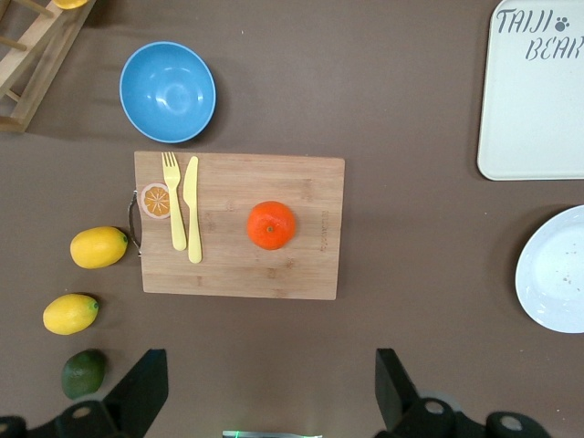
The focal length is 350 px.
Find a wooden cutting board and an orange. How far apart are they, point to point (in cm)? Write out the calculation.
Wooden cutting board: pixel (301, 186), depth ≈ 56.1 cm
Orange: pixel (272, 224), depth ≈ 51.7 cm
Offset across the image ≈ 7.4 cm
Depth offset = 56.1 - 51.7 = 4.4 cm
Total distance = √(offset across the image² + depth offset²) = √(7.4² + 4.4²) = 8.6 cm
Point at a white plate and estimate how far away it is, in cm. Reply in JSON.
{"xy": [558, 271], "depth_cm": 59.9}
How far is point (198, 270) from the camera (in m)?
0.595
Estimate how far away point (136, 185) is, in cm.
57.3
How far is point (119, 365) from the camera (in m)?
0.649
